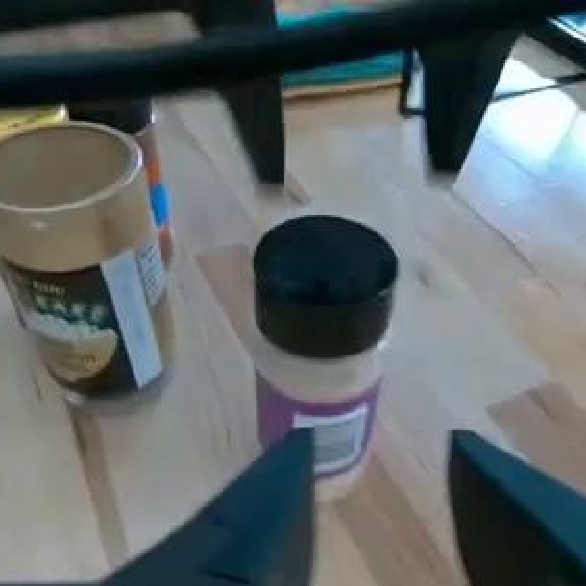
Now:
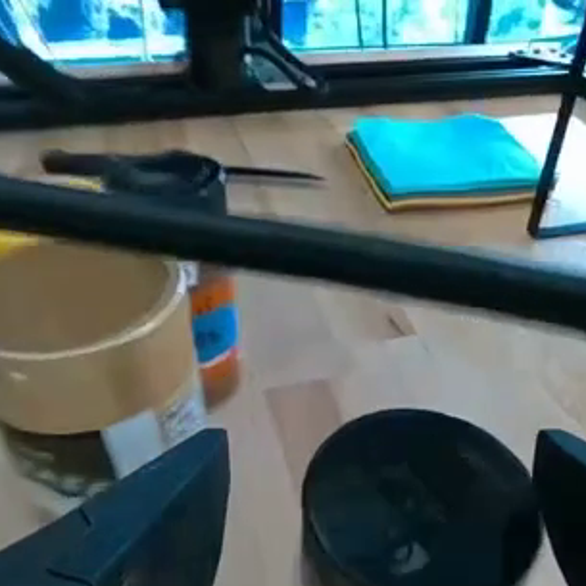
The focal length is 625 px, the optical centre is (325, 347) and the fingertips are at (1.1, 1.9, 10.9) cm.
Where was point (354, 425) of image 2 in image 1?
[282, 225]
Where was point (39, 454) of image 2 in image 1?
[52, 289]
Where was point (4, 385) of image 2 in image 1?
[29, 234]
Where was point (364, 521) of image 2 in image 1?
[297, 270]
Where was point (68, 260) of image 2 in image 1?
[51, 141]
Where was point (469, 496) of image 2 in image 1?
[357, 249]
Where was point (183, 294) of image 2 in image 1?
[143, 162]
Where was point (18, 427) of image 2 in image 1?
[36, 269]
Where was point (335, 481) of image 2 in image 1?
[276, 254]
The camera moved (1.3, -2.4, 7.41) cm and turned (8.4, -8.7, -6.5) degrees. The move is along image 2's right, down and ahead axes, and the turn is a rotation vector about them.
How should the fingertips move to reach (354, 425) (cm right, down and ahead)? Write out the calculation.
Same point in image 1: (282, 225)
Lens distortion: small
Without the rotation = (282, 225) rotated by (-8.4, 8.7, 6.5) degrees = (386, 319)
Parallax in y = 319 - 425 = -106 px
Pixels from centre = 319 - 347 = -28 px
Depth = (focal length · move down - pixels from centre · move ahead) / parallax = (625 · (-2.4) - (-28) · 7.41) / (-106) = (-1500 - (-207.48)) / (-106) = -1292.52 / (-106) = 12.2 cm
Right of the camera = (x - centre x) · depth / focal length = (354 - 325) · 12.2 / 625 = 0.6 cm
Down from the camera = (y - centre y) · depth / focal length = (425 - 347) · 12.2 / 625 = 1.5 cm
From the fingertips = (right, down, depth) - fingertips = (0.6, 1.5, 12.2) - (1.1, 1.9, 10.9) = (-0.5, -0.4, 1.3) cm
Would the fingertips close on that exact spot? maybe
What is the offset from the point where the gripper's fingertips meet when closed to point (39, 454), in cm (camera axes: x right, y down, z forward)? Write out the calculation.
Same point in image 1: (52, 289)
Lens distortion: small
Without the rotation = (52, 289) rotated by (-8.4, 8.7, 6.5) degrees = (163, 358)
Parallax in x = 163 - 39 = 124 px
Pixels from centre = 163 - 325 = -162 px
Depth = (focal length · move right - pixels from centre · move ahead) / parallax = (625 · 1.3 - (-162) · 7.41) / 124 = (812.5 - (-1200.42)) / 124 = 2012.92 / 124 = 16.2 cm
Right of the camera = (x - centre x) · depth / focal length = (39 - 325) · 16.2 / 625 = -7.4 cm
Down from the camera = (y - centre y) · depth / focal length = (454 - 347) · 16.2 / 625 = 2.8 cm
From the fingertips = (right, down, depth) - fingertips = (-7.4, 2.8, 16.2) - (1.1, 1.9, 10.9) = (-8.5, 0.9, 5.3) cm
Would the fingertips close on that exact spot? no
